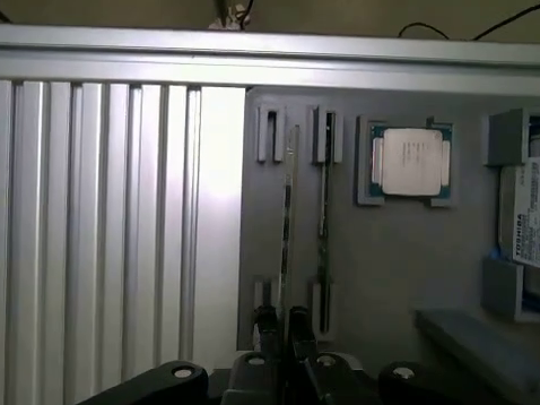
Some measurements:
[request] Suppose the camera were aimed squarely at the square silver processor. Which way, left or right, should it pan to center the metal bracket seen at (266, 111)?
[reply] Left.
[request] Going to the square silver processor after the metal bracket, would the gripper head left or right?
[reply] Right.
